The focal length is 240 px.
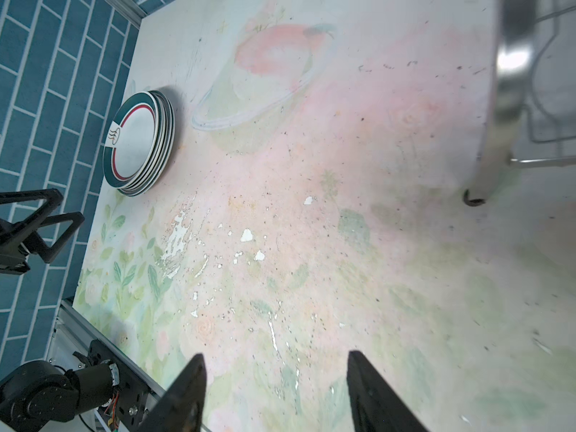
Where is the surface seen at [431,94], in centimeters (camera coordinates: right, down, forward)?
(14.5, -11.5, 26.3)

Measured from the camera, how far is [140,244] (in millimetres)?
456

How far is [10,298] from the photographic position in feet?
1.613

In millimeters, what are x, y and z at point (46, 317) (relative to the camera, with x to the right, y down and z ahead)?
(-596, 234, 548)

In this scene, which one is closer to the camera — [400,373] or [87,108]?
[400,373]

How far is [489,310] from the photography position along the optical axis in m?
0.210

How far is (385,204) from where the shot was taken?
0.263m

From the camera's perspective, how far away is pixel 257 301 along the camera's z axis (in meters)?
0.312

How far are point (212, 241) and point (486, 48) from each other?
37.5cm

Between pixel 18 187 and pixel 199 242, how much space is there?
0.468m

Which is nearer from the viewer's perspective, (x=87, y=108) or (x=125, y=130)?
(x=125, y=130)

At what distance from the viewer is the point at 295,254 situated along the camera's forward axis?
29.9cm

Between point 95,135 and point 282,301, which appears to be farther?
point 95,135

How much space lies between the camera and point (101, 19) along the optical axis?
23.01 inches

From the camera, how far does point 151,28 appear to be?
1.937 feet

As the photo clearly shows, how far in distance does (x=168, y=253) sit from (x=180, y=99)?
285mm

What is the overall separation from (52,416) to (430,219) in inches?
21.63
